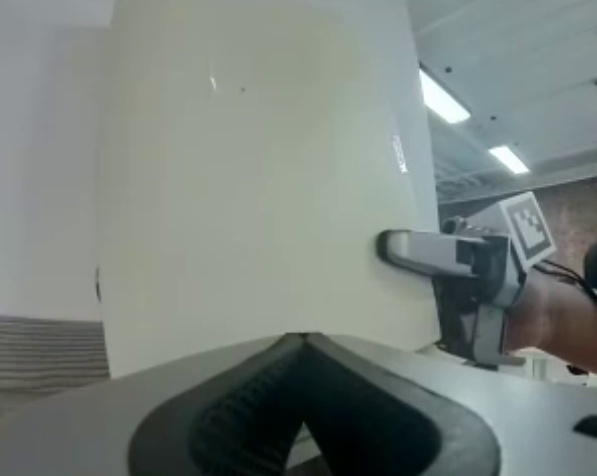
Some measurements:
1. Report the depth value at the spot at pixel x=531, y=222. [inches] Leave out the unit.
9.8
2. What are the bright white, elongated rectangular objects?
They are ceiling lights.
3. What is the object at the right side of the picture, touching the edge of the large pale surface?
It is a grey and black gripper device.
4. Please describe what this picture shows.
The picture shows a large, pale, flat panel standing in a room, with dark gripper fingers in the foreground and another gripper at the panel's right edge.
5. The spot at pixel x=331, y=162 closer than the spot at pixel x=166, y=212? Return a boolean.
False
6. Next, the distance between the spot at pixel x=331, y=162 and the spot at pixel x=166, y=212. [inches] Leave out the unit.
4.8
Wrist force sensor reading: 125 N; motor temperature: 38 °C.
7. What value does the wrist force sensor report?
The wrist force sensor reports 125 N.
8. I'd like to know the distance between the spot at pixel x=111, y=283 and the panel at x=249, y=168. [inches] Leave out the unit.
4.2
